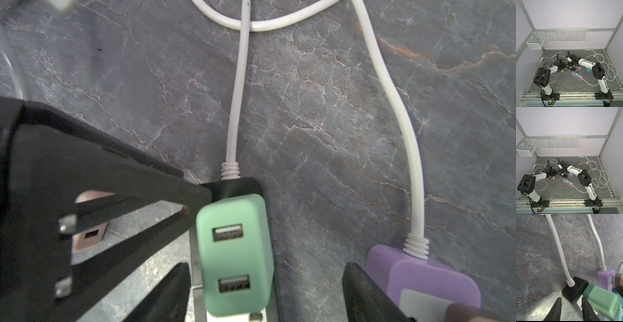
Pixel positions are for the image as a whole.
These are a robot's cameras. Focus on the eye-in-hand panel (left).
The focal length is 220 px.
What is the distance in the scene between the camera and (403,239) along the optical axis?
15.3cm

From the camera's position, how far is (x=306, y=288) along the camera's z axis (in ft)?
0.512

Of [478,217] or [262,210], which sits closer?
[262,210]

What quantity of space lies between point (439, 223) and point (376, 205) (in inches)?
1.72

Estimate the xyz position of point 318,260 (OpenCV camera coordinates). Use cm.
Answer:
(4.3, 6.5, 15.7)

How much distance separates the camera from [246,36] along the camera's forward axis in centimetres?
16.6

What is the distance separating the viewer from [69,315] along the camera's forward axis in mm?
80

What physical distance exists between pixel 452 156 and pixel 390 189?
5.1 centimetres

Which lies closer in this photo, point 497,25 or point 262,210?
point 262,210

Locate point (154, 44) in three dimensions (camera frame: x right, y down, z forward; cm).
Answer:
(-8.8, -9.4, 18.8)

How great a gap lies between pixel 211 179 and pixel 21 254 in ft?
0.366

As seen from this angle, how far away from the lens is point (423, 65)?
16.4 cm

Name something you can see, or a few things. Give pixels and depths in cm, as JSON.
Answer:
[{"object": "mint green USB plug", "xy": [235, 253], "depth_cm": 8.8}, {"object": "purple strip", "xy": [423, 283], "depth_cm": 12.1}]

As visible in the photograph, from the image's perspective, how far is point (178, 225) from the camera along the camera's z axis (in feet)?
0.376

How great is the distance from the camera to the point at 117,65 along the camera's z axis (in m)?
0.189

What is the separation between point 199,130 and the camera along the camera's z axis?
17.6 centimetres

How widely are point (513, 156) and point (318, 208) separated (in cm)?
14.4

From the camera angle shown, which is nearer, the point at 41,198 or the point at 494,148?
the point at 41,198
